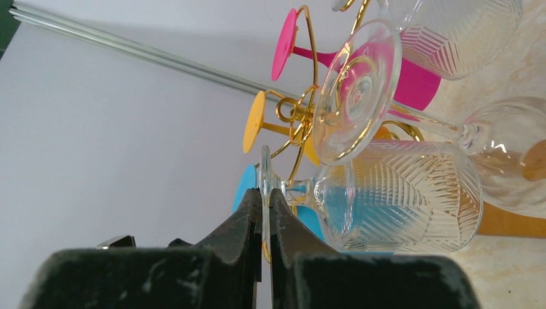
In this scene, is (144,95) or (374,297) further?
(144,95)

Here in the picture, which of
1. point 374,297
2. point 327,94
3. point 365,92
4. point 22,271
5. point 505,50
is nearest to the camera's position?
point 374,297

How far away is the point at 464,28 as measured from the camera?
192mm

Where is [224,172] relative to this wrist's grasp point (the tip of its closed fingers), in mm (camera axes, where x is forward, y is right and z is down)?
(659, -137, 26)

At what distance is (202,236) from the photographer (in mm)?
750

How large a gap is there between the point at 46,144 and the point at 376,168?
821 mm

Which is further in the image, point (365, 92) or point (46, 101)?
point (46, 101)

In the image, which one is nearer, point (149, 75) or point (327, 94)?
point (327, 94)

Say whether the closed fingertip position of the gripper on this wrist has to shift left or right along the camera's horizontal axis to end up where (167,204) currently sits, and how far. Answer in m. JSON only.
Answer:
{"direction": "left", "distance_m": 0.279}

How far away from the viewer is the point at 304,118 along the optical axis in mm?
245

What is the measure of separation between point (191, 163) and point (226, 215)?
176 millimetres

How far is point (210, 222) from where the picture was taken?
0.765 m

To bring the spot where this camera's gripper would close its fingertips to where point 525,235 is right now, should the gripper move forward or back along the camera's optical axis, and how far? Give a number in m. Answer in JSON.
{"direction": "forward", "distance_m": 0.173}

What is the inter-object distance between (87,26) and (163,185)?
479 millimetres

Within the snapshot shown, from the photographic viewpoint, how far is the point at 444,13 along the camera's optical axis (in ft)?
0.615

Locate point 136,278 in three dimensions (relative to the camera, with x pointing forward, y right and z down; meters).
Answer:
(0.032, -0.016, 0.014)

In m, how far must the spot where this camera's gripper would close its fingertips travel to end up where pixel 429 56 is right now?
0.168

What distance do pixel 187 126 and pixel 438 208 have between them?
2.472 feet

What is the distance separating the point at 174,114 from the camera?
80.0 cm

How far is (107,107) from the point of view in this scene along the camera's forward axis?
0.746 metres

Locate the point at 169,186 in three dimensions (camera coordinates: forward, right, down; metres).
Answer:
(0.752, -0.280, 0.081)

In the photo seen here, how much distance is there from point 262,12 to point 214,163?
1.365ft

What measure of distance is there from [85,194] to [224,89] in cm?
47.3

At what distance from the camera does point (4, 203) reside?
0.631 m

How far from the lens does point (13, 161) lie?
2.146ft

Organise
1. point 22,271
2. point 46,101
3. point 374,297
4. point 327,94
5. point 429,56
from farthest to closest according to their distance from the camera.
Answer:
point 46,101 > point 22,271 > point 429,56 > point 327,94 > point 374,297

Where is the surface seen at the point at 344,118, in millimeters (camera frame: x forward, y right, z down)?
(139, 36, -19)
